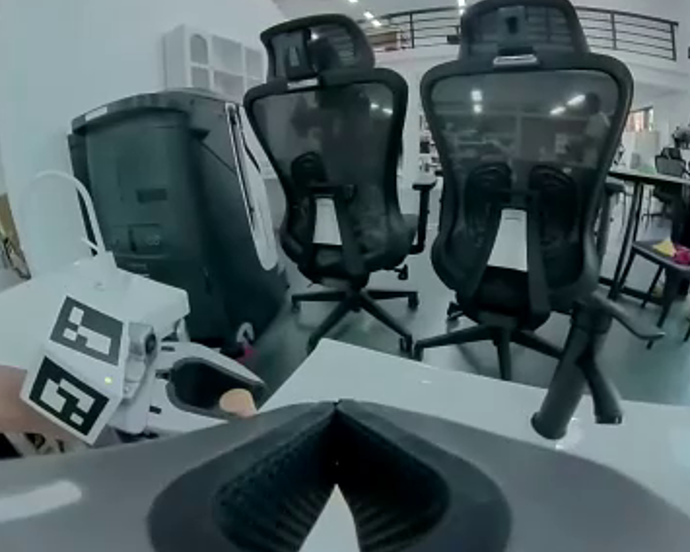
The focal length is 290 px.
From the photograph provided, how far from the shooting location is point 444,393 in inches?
15.05

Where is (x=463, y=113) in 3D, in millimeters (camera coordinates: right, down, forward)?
(305, -409, 653)

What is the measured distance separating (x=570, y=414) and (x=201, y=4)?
3.299m

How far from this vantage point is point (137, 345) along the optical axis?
0.205 meters

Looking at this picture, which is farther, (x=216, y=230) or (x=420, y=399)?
(x=216, y=230)

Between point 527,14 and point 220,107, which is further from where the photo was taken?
point 220,107

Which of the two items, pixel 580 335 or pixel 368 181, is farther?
pixel 368 181

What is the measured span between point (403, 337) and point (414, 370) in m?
0.761

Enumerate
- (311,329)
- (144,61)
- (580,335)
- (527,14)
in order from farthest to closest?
(144,61)
(311,329)
(527,14)
(580,335)

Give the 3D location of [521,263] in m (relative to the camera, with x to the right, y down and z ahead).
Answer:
(0.454, -0.028, 0.688)

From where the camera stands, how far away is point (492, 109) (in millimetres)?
605

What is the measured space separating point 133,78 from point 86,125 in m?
1.329

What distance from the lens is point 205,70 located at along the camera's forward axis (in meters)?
1.848

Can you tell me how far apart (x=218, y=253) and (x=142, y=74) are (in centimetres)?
178.8

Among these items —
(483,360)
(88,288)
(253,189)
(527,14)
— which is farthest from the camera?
(253,189)

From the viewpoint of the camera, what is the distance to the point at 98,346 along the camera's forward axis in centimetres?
17.1

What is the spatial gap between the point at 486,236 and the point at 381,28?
18.601 ft

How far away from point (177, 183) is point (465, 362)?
1.213 metres

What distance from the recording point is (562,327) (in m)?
1.093

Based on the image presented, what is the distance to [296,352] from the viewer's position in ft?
3.953

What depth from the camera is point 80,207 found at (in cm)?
85.7

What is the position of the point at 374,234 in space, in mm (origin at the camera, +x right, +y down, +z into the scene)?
(98, -139, 967)

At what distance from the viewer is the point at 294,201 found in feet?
3.359
